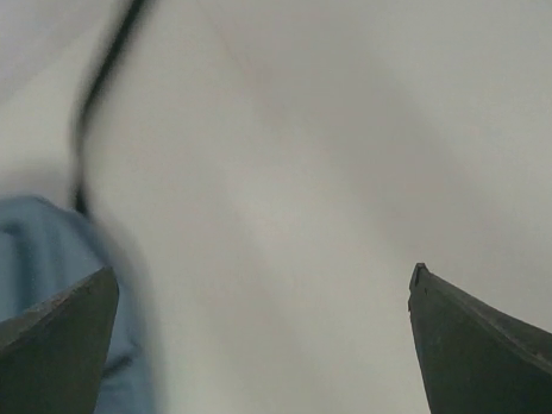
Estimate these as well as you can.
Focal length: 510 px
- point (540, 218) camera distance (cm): 32.8
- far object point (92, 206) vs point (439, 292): point (92, 206)
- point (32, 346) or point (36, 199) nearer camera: point (32, 346)
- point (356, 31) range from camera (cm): 41.6
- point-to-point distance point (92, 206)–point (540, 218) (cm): 36.9
